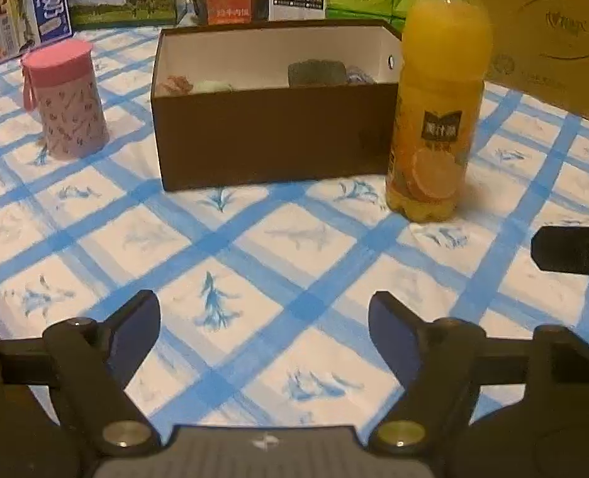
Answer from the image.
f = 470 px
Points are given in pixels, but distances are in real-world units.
how far pixel column 67, row 226 from pixel column 552, row 33

78.4 cm

Along the viewing direction, how far away is pixel column 552, row 33?

65.4 cm

Depth check: which is nearer the camera, pixel column 37, row 355 or pixel column 28, row 170?

pixel column 37, row 355

